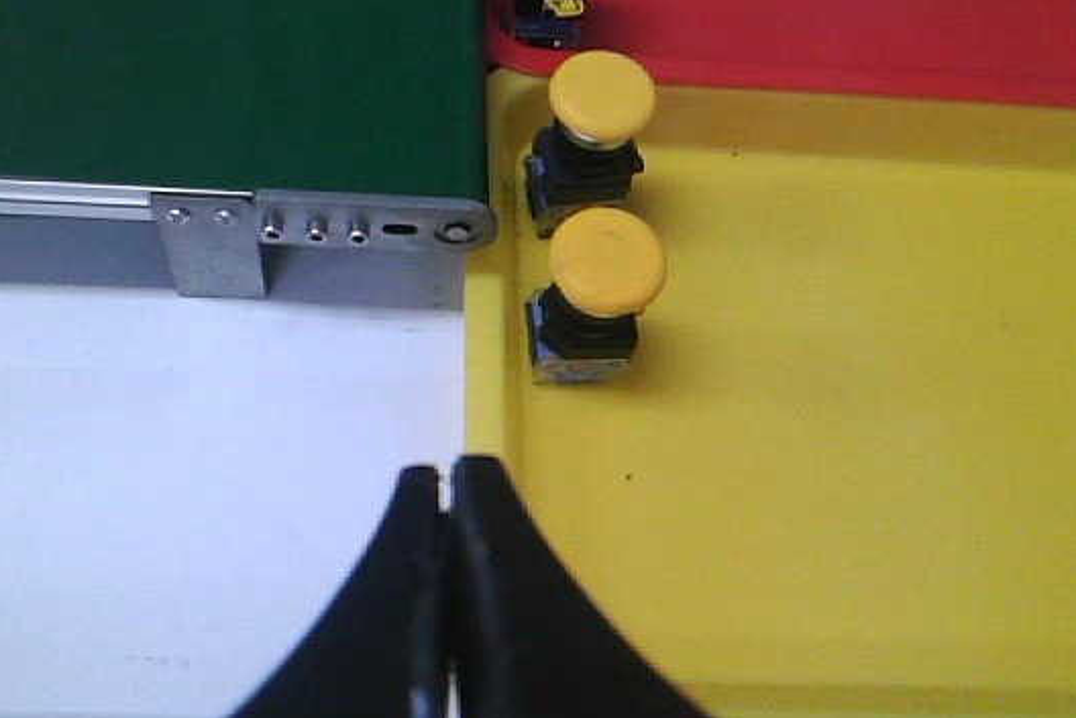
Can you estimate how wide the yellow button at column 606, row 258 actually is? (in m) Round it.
Roughly 0.04 metres.
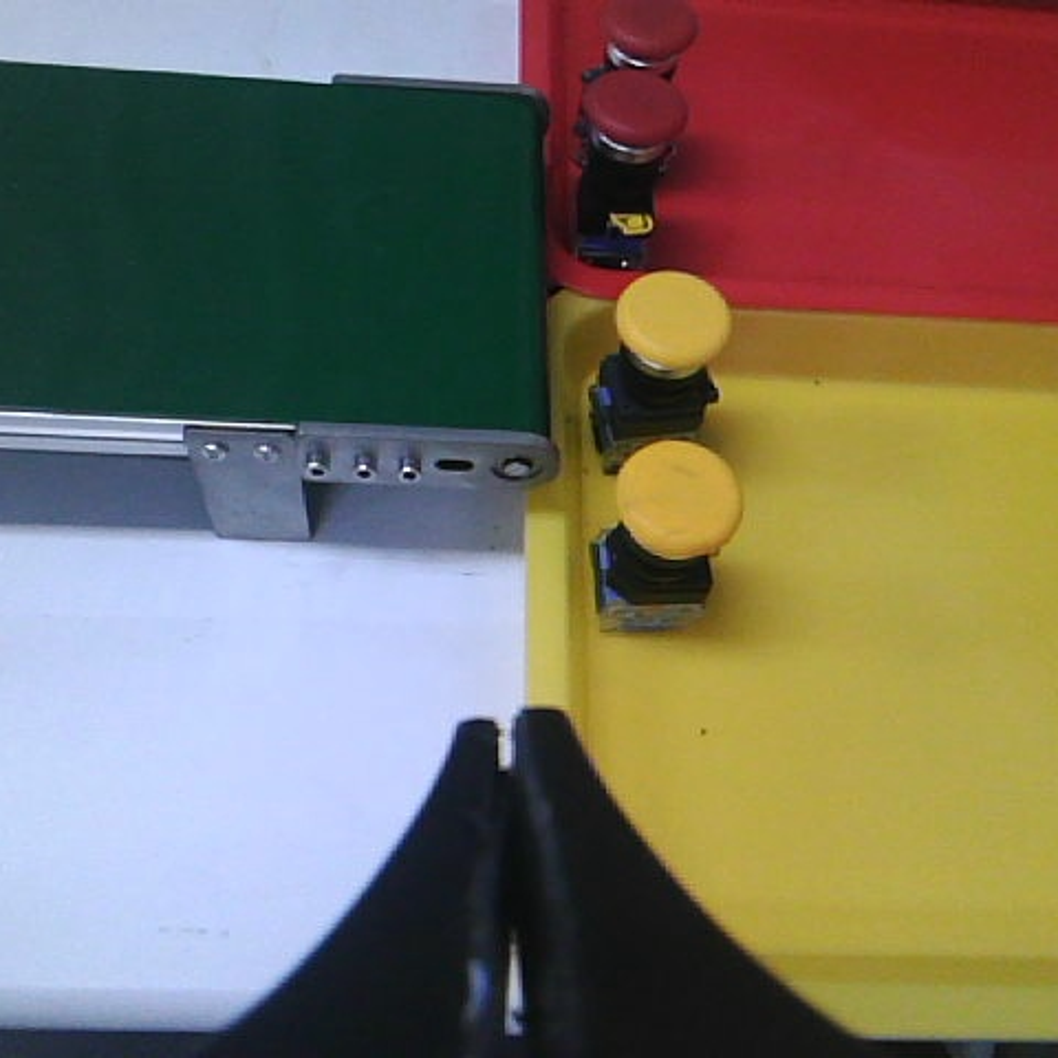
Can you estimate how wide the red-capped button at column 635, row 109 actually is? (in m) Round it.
Roughly 0.04 metres.
